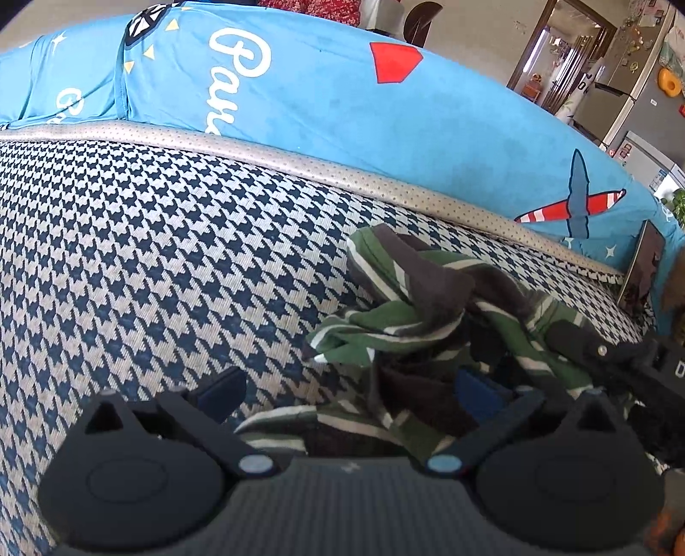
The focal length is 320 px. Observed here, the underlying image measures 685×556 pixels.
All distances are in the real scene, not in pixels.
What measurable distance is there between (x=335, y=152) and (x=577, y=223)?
35.1 centimetres

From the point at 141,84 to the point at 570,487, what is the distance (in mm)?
494

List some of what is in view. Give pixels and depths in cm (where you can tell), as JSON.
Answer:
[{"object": "tablet", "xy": [642, 270]}, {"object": "houndstooth cover", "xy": [149, 240], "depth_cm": 22.5}]

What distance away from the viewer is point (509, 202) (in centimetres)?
36.4

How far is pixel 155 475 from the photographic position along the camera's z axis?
48 millimetres

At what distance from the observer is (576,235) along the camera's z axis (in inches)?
14.73

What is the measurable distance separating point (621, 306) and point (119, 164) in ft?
2.378

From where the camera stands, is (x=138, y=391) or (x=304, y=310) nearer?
(x=138, y=391)

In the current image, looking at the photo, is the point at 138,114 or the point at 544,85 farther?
the point at 544,85

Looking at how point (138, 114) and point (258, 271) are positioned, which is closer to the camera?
point (258, 271)

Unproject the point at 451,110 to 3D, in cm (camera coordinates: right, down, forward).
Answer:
(11.6, -21.3, 30.9)

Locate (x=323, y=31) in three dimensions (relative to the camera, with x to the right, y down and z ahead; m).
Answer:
(-0.030, -0.298, 0.267)

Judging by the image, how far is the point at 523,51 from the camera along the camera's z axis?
7.687 ft

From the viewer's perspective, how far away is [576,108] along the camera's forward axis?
5.078 ft

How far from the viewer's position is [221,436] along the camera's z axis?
0.217ft

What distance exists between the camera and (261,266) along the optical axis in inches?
9.49

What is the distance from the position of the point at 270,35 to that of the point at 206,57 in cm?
8.0

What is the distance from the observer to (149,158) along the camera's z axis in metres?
0.286
